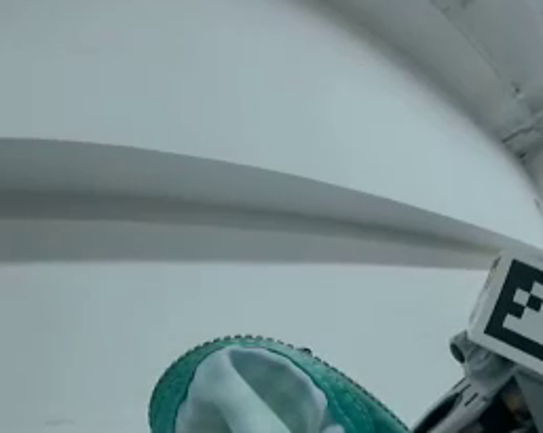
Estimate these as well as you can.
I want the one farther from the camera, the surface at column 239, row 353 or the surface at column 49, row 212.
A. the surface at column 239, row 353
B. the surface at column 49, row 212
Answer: B.
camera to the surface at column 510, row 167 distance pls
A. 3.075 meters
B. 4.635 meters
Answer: A.
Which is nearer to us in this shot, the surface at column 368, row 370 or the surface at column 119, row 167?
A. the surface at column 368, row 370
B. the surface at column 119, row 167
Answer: B.
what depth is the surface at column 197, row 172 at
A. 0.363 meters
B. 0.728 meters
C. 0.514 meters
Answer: B.
